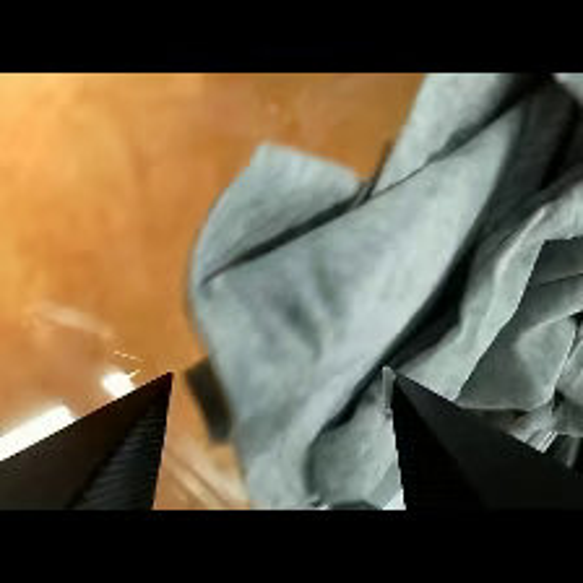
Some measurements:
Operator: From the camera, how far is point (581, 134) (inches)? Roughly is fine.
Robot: 12 in
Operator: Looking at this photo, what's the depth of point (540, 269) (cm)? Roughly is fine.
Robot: 36 cm
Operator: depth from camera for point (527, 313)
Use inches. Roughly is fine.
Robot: 14 in
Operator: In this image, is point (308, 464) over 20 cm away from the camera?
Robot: Yep
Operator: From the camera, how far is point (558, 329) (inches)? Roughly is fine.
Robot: 15 in
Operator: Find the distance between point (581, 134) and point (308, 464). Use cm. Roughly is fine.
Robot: 21 cm
